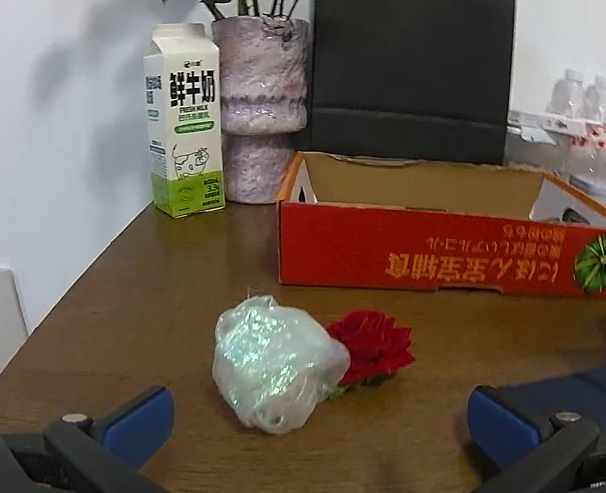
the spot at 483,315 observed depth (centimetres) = 34
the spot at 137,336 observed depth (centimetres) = 31
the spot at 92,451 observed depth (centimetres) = 8
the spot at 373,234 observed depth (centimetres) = 36
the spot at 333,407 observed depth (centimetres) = 25
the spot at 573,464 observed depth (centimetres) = 7
